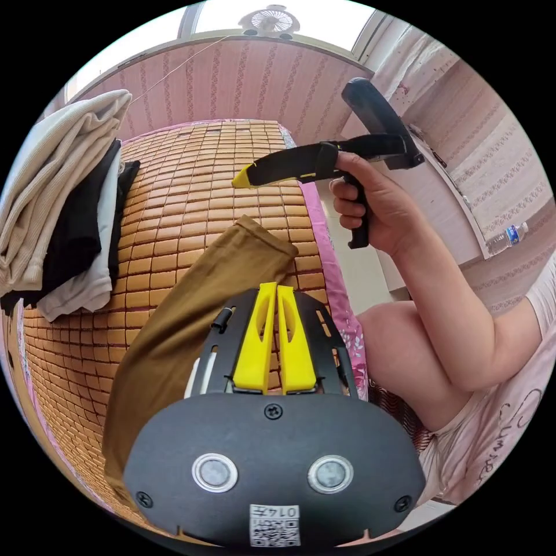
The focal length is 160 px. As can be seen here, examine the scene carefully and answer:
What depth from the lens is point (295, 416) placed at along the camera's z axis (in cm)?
4.4

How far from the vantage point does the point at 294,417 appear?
4.4 cm

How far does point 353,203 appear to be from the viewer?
5.76 inches
